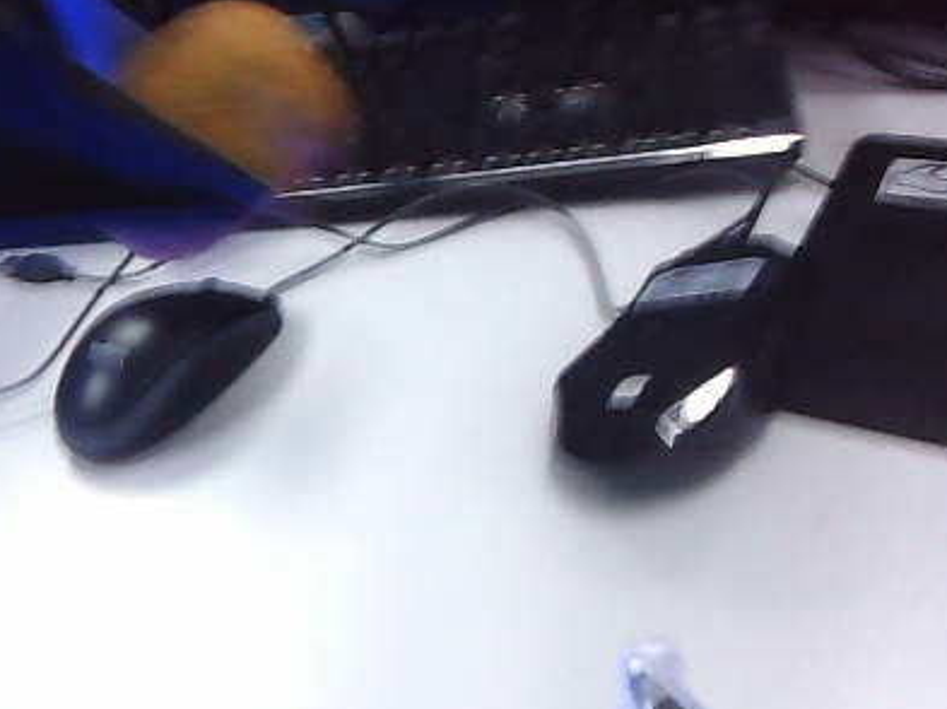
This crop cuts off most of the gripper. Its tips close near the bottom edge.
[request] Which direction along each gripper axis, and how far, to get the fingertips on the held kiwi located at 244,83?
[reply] 2.0 cm left, 2.5 cm down, 19.7 cm forward
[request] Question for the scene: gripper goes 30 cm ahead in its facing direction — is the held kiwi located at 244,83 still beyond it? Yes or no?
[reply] no
